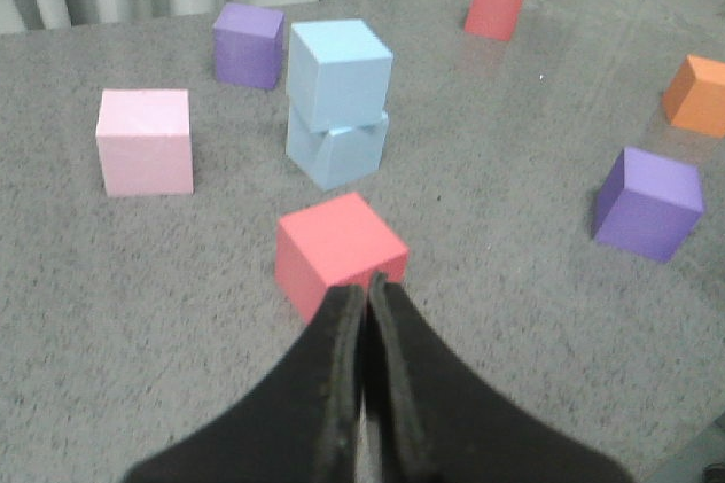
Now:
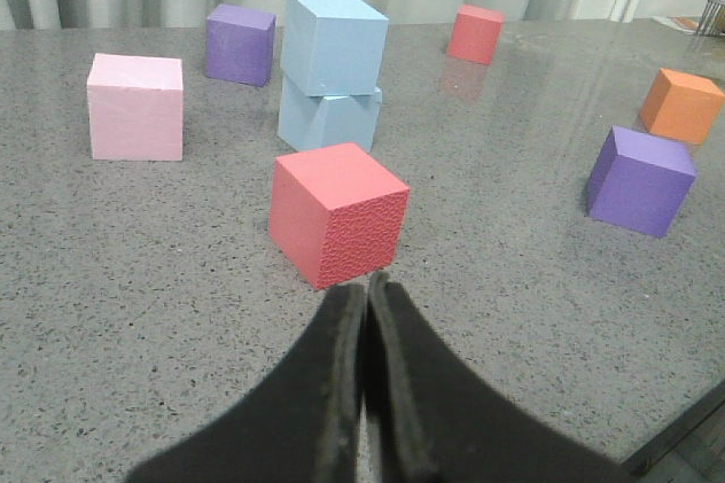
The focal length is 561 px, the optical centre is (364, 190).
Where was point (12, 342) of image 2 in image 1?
[44, 415]
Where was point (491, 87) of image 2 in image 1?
[508, 73]
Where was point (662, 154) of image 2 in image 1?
[671, 182]
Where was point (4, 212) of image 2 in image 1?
[28, 267]
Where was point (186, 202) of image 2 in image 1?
[197, 244]
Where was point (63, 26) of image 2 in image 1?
[72, 23]
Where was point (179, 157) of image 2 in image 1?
[190, 190]
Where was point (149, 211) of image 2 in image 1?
[163, 257]
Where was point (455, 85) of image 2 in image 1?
[471, 73]
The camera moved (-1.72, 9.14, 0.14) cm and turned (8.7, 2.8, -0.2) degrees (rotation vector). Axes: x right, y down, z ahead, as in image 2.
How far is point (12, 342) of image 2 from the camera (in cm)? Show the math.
Same point in image 1: (44, 415)
Lens distortion: small
Without the rotation = (44, 415) rotated by (-8.7, -2.8, 0.2) degrees = (-22, 529)
Shift in y = 529 - 342 = 187 px
Pixels from centre = 529 - 190 = 339 px
Depth = (focal length * move down - pixels from centre * move ahead) / shift = (561 * 9.14 - 339 * 0.14) / 187 = (5127.54 - 47.46) / 187 = 5080.08 / 187 = 27.2 cm
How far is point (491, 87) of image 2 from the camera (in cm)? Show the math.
Same point in image 1: (508, 73)
Lens distortion: small
Without the rotation = (508, 73) rotated by (-8.7, -2.8, 0.2) degrees = (477, 161)
Shift in y = 161 - 87 = 74 px
Pixels from centre = 161 - 190 = -29 px
Depth = (focal length * move down - pixels from centre * move ahead) / shift = (561 * 9.14 - (-29) * 0.14) / 74 = (5127.54 - (-4.06)) / 74 = 5131.6 / 74 = 69.3 cm
